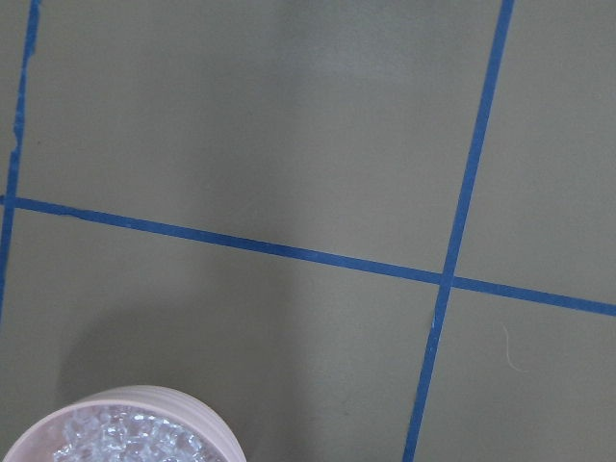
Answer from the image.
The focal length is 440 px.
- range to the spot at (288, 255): 15.7 inches.
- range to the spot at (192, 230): 15.8 inches.
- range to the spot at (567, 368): 15.6 inches.
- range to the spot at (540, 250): 15.3 inches.
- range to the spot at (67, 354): 16.5 inches.
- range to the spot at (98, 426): 14.4 inches.
